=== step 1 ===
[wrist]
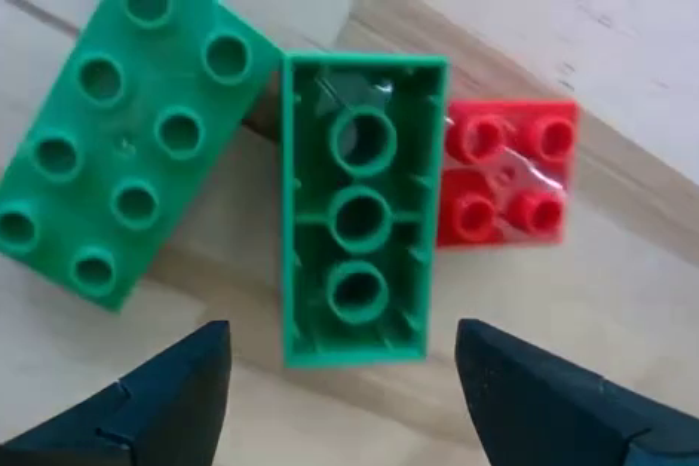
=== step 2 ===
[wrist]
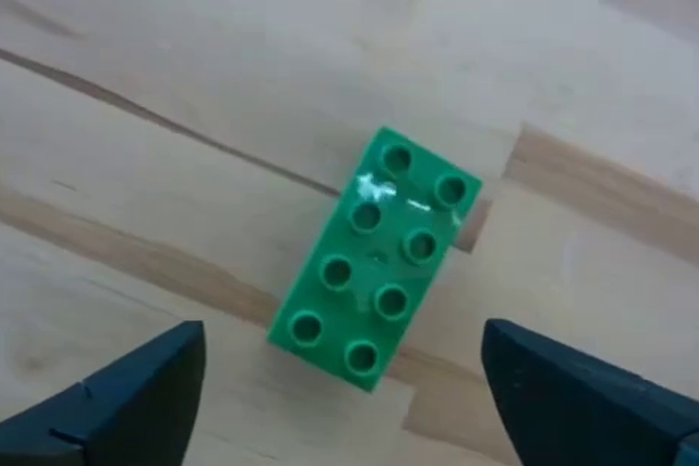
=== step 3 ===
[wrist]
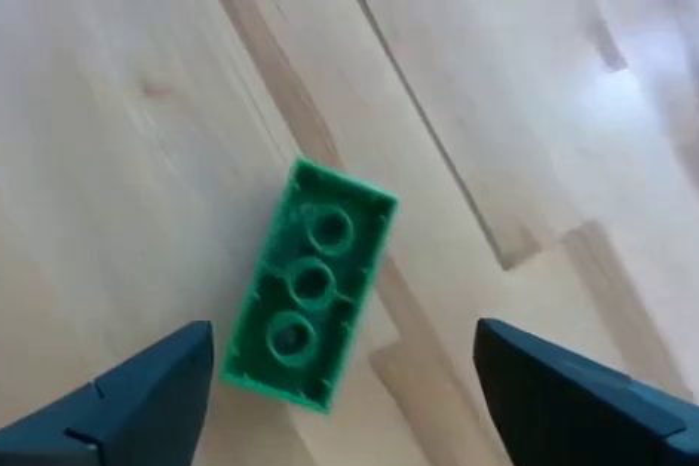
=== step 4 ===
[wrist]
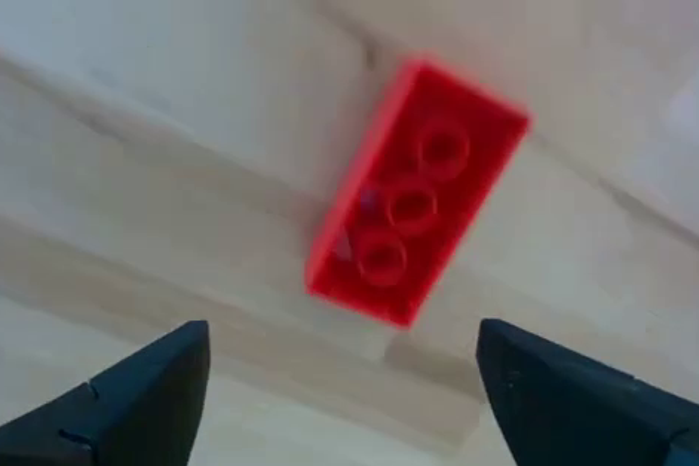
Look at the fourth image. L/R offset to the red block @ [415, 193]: right: 16 millimetres
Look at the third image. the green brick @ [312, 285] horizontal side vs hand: left
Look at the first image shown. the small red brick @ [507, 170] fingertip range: 50 millimetres
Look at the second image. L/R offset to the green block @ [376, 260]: right: 6 millimetres
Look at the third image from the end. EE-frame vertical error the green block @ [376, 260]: up: 13 millimetres
